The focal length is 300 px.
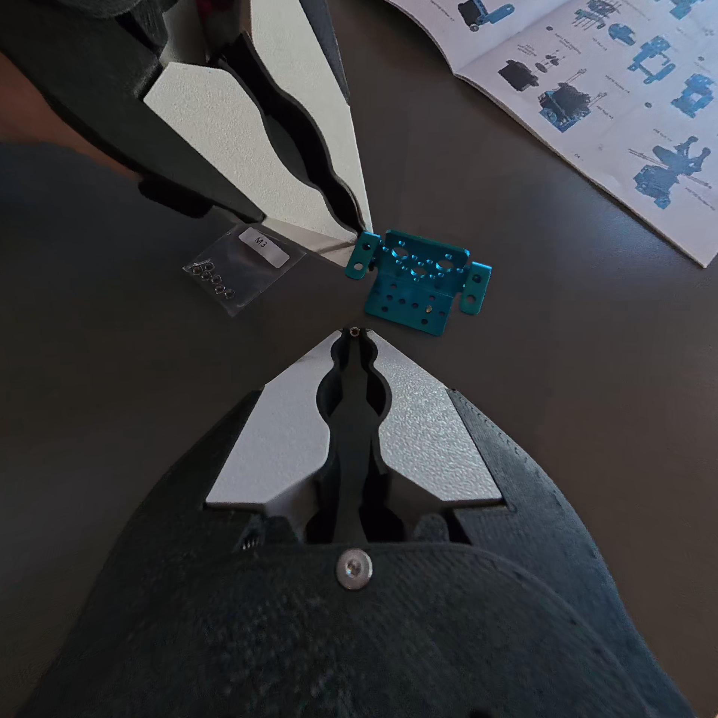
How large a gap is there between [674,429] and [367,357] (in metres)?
0.165

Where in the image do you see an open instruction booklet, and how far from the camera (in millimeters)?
[606, 97], 222 millimeters

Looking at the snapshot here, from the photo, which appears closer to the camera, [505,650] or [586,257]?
[505,650]

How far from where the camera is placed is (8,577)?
0.117 m

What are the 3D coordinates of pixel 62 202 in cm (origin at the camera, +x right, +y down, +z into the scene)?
(-16.3, -8.6, 16.5)

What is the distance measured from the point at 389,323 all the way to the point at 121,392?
0.132m

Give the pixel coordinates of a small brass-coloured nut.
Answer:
(354, 331)

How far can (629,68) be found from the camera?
232 mm

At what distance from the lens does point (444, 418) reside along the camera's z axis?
85mm

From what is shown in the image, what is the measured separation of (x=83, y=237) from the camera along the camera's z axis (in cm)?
16.0

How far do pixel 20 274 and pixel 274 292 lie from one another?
4.98 inches

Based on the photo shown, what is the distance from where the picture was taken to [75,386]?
13.9cm

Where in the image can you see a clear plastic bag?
(242, 270)

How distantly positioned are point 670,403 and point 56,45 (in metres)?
0.265

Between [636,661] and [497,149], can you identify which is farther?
[497,149]

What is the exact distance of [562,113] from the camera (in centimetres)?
21.3

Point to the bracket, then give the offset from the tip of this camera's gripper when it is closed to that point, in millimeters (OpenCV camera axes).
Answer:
[421,281], offset (32, -24, -9)

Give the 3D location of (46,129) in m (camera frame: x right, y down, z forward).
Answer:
(-0.102, -0.075, 0.098)

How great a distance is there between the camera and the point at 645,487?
0.145 meters

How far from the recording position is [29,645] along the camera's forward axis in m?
0.112

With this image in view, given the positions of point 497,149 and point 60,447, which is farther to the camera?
point 497,149
